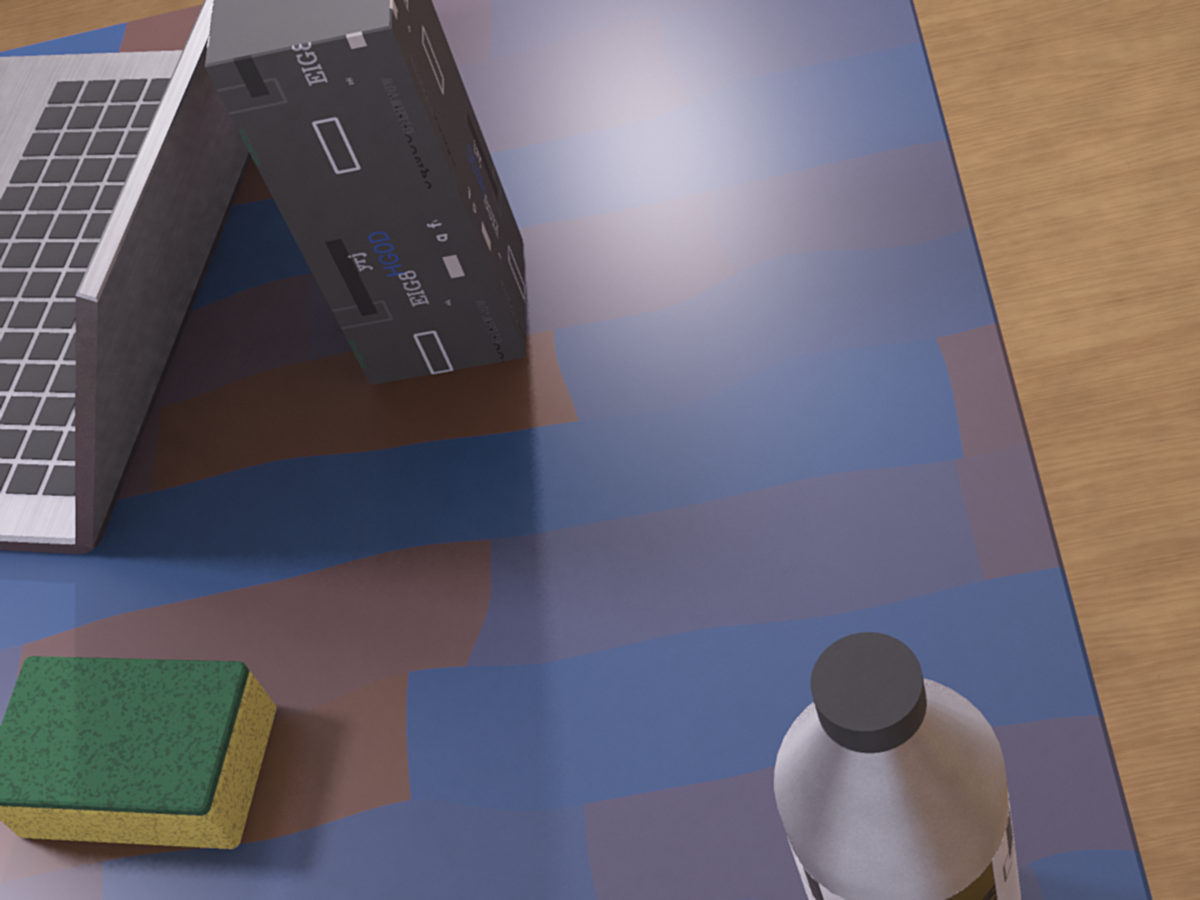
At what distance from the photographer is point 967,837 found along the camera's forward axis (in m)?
0.536

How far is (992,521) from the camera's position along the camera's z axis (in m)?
0.753

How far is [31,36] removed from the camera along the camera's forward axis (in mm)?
2507

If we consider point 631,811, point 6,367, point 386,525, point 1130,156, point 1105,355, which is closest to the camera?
point 631,811

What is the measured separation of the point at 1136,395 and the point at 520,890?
4.049 ft

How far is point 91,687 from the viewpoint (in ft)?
2.484

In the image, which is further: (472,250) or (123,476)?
(123,476)

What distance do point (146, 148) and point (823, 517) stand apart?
0.300 metres

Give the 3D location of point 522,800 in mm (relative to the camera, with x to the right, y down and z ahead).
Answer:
(-29, 133, 727)

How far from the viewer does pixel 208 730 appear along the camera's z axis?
0.733 m

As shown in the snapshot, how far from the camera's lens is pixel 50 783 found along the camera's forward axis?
0.735 meters

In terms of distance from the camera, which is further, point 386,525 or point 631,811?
point 386,525

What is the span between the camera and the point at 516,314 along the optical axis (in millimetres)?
849

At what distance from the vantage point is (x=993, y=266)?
6.319 feet

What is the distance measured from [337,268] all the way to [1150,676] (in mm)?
1044

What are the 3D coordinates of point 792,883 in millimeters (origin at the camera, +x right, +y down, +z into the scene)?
(69, 155, 684)

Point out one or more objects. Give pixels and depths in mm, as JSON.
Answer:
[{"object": "box", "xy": [378, 176], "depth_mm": 761}, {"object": "laptop", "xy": [128, 279], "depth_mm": 729}]

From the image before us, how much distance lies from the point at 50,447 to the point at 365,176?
0.721 feet
